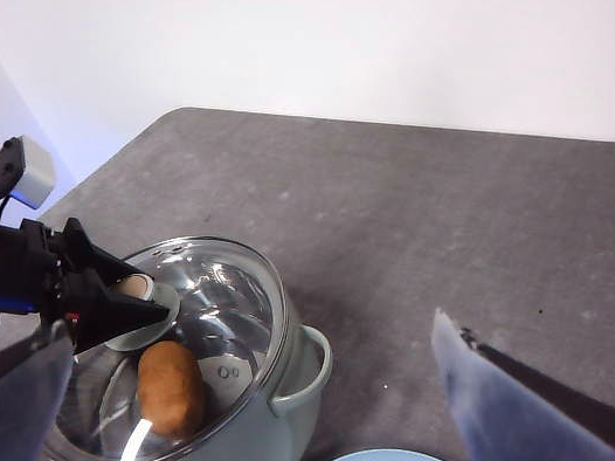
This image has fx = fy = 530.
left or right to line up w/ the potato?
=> Left
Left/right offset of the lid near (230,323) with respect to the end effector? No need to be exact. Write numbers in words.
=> Left twenty-six millimetres
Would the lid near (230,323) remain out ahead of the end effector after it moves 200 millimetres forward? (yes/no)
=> Yes
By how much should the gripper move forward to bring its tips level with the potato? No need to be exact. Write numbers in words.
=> Two hundred fifty-eight millimetres
